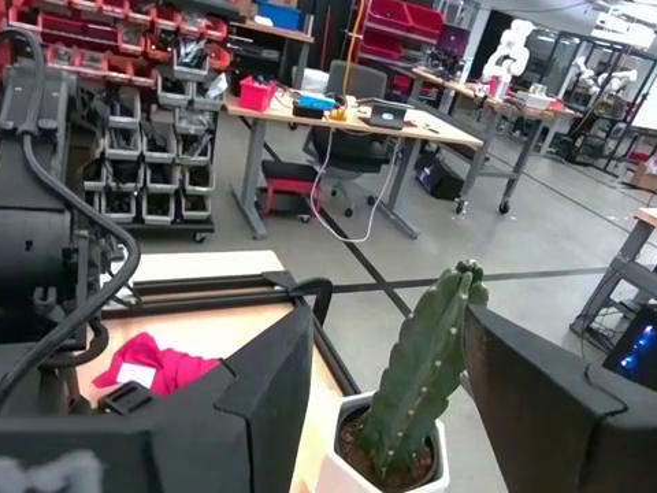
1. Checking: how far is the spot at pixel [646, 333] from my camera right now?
Roughly 6.7 ft.
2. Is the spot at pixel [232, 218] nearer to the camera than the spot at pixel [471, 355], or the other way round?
The spot at pixel [471, 355] sits closer.
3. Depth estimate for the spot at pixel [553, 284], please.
That's 10.1 ft.
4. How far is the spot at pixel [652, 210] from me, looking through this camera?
The camera is 7.3 ft from the spot at pixel [652, 210].
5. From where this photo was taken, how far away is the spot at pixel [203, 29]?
Around 6.6 ft.
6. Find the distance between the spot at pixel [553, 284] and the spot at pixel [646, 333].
That's roughly 3.4 ft.
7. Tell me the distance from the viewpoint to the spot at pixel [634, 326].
It's roughly 6.9 ft from the lens.
